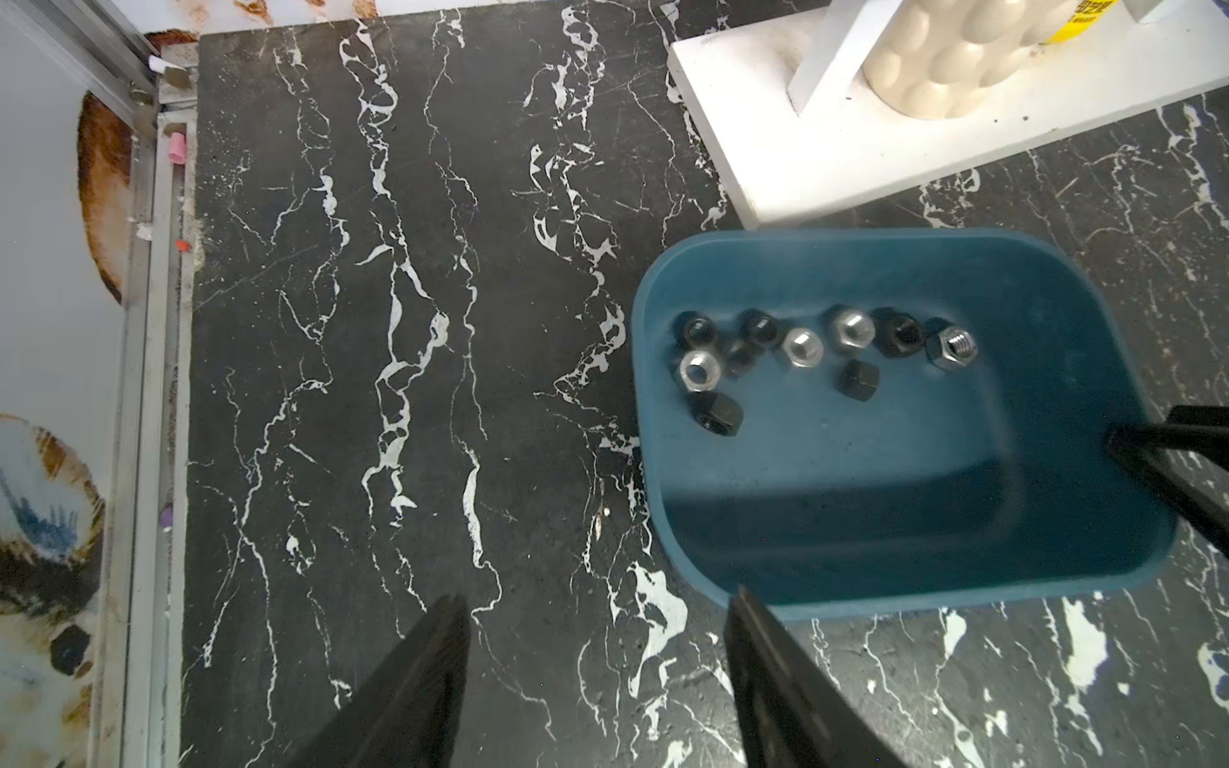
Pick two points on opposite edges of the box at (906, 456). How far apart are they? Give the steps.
Real size ≈ 16.7 cm
Edges: (887, 229), (919, 608)
Apparent size = √((919 − 887)² + (608 − 229)²) = 380 px
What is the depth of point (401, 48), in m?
0.320
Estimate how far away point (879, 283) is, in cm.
26.3
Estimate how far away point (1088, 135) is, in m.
0.337
